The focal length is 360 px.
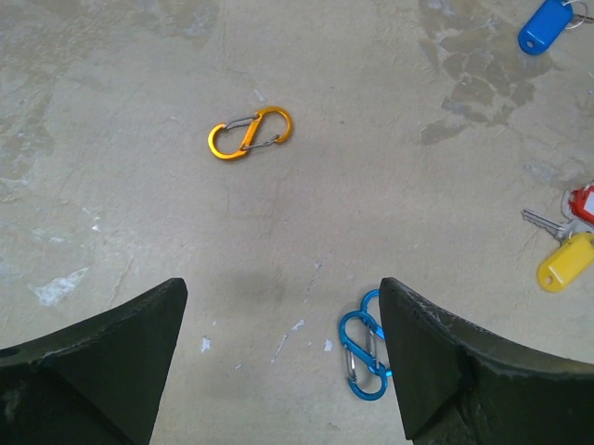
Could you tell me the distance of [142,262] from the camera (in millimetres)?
205

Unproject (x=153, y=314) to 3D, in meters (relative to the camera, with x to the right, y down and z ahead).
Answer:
(-0.047, 0.028, 0.114)

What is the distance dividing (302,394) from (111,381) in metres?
0.14

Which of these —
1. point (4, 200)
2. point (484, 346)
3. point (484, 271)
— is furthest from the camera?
point (484, 271)

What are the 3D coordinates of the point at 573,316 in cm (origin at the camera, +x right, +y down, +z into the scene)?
(18.0, 6.0, 23.7)

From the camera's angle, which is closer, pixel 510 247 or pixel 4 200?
pixel 4 200

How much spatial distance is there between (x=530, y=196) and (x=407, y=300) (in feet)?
0.59

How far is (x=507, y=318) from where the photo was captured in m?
0.23

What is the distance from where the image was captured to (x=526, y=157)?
241mm

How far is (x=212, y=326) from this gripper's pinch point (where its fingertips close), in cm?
8.0

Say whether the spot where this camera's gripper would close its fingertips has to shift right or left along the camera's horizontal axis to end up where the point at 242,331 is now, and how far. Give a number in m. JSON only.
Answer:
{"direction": "left", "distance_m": 0.026}

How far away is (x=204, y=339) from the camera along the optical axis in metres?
0.21

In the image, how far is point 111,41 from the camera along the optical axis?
0.21 m

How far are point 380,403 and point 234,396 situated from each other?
0.09 m

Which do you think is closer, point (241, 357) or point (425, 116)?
point (241, 357)

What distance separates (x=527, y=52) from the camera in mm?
245

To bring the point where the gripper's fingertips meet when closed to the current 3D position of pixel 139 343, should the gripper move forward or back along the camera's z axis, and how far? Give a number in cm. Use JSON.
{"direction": "back", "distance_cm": 4.4}

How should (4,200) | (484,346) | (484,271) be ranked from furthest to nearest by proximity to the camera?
(484,271) → (4,200) → (484,346)

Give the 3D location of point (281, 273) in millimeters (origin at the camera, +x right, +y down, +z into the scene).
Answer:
(-12, 29, 214)

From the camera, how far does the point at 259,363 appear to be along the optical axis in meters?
0.21

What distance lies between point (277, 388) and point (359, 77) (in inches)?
7.78

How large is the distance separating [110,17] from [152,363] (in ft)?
0.68

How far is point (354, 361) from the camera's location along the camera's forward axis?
215 millimetres

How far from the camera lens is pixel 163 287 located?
0.419 feet

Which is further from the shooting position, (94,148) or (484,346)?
(94,148)

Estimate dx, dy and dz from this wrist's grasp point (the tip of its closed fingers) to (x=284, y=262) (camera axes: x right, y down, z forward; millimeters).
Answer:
(-2, -3, 67)

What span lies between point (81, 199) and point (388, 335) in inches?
7.10
